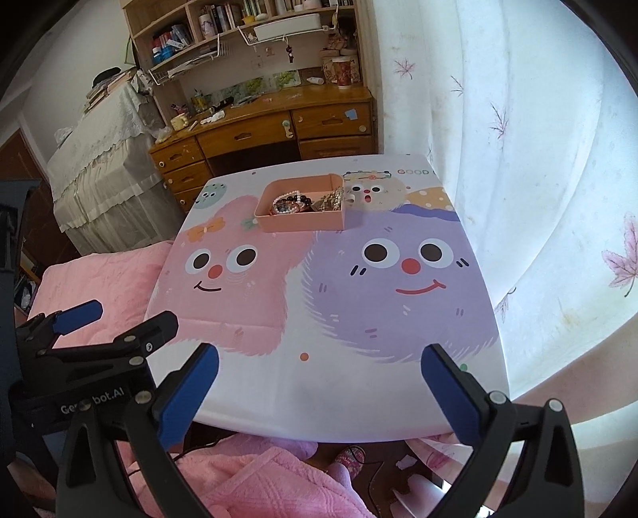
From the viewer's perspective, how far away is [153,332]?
0.378 ft

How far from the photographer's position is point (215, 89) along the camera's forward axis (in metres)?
1.141

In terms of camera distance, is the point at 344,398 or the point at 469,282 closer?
the point at 344,398

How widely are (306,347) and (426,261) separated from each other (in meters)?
0.247

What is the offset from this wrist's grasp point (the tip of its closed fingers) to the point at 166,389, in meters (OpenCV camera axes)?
(-0.058, 0.006, -0.059)

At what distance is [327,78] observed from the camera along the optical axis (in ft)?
3.403

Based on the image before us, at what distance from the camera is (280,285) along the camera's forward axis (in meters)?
0.416

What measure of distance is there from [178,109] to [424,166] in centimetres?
148.5

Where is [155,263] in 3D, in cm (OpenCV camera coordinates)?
(-57.8, -4.0, 71.6)

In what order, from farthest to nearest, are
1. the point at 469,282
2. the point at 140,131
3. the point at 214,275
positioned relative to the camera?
the point at 140,131, the point at 214,275, the point at 469,282

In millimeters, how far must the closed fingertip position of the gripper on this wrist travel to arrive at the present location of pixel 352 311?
245

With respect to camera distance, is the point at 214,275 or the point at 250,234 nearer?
the point at 214,275

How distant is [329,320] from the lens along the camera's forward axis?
36.6 cm

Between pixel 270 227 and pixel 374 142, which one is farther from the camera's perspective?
pixel 374 142

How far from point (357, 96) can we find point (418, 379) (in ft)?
3.401

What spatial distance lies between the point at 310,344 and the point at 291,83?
4.959 ft

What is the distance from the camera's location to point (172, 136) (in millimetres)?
1001

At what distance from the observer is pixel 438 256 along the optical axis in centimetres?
39.7

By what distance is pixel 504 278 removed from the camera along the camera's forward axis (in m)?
0.291

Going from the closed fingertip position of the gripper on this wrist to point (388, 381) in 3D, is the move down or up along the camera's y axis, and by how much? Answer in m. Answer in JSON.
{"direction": "down", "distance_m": 0.109}

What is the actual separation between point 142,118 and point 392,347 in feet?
5.430

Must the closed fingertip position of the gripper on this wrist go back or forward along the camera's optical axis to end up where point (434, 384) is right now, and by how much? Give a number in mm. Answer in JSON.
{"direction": "back", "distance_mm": 36}

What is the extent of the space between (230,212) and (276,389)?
43.5 centimetres

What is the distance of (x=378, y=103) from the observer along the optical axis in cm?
72.0

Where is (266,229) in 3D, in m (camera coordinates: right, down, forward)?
(-0.109, -0.093, 0.489)

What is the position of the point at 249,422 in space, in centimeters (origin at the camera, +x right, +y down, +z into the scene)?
(-10.1, 21.1, 29.2)

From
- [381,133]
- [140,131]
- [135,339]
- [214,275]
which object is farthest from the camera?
[140,131]
